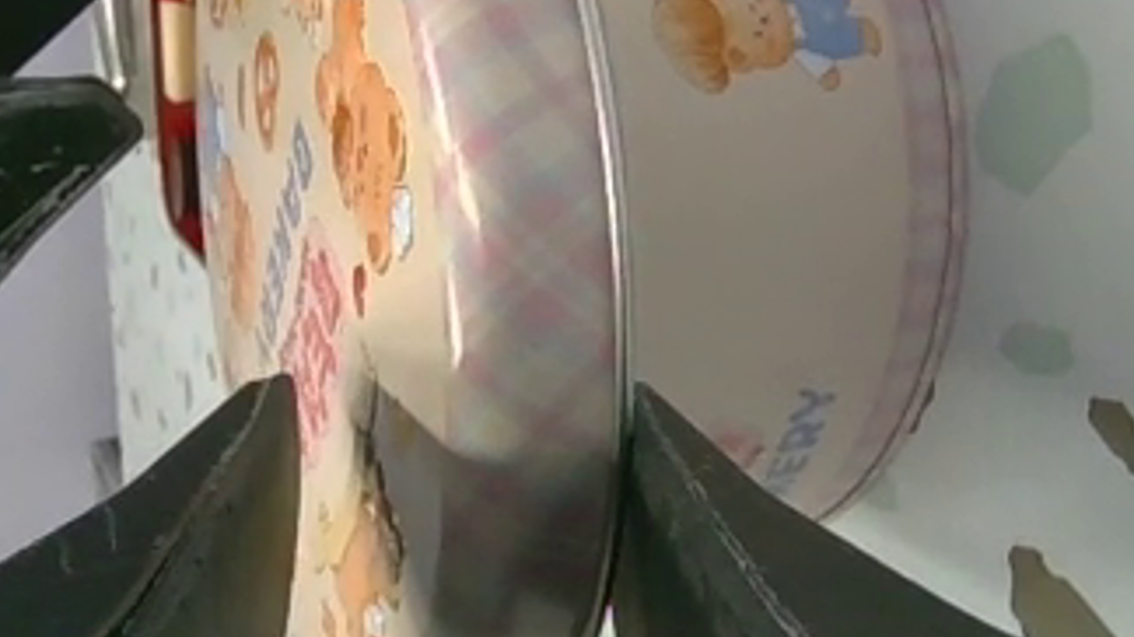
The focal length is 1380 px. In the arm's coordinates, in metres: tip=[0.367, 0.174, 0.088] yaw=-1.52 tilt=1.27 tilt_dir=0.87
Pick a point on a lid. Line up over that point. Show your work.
Lid: pixel (404, 106)
Going straight down, the gripper lands at: (770, 374)
Error right in the picture ≈ 0.014 m (measured parallel to the ground, though from here the point appears left of the landing spot)
Error up in the picture ≈ 0.034 m
Picture right, in the arm's axes = (cos(yaw), sin(yaw)) = (cos(-1.52), sin(-1.52)) = (0.051, -0.999)
Picture up, in the arm's axes = (-sin(yaw), cos(yaw)) = (0.999, 0.051)
Move = error right × picture right + error up × picture up = 0.014 × (0.051, -0.999) + 0.034 × (0.999, 0.051) = (0.035, -0.012) m
Target = tip + move = (0.367, 0.174) + (0.035, -0.012) = (0.402, 0.162) m
Length of the move = √(0.035² + (-0.012)²) = 0.037 m
Lined up to begin with (within 0.02 m)? 0.037 ≥ 0.02, so no
